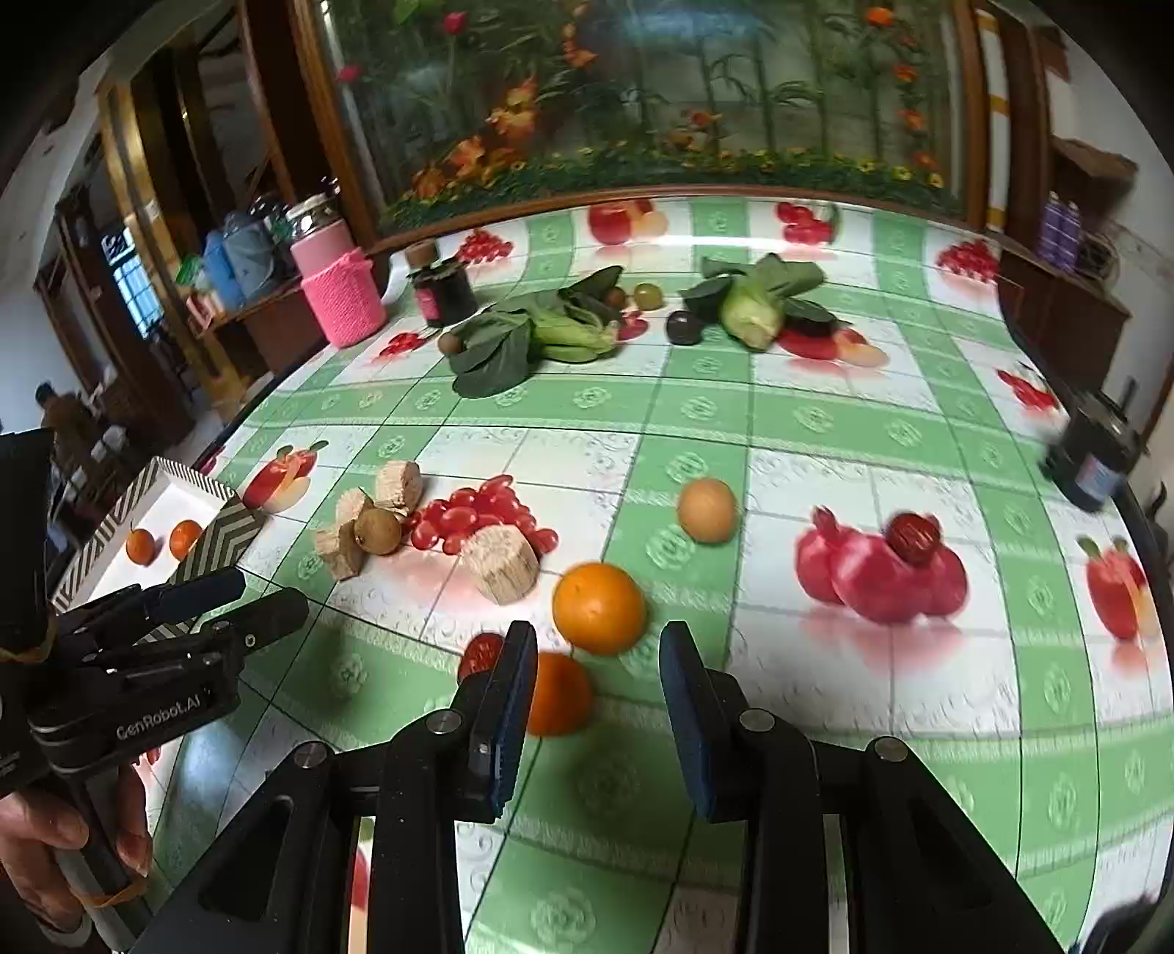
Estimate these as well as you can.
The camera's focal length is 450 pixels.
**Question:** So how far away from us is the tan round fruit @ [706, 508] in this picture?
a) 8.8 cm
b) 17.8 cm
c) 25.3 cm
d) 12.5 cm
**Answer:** b)

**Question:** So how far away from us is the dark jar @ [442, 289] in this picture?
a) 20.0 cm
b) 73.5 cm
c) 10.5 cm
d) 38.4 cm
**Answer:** d)

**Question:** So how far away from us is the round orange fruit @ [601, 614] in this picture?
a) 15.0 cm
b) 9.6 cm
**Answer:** a)

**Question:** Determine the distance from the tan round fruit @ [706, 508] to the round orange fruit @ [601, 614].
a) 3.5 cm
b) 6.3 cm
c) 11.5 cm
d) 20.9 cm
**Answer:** b)

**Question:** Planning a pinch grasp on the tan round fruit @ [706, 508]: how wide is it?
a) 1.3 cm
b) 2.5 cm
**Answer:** b)

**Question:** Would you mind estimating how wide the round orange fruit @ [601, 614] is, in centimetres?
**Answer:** 3.2 cm.

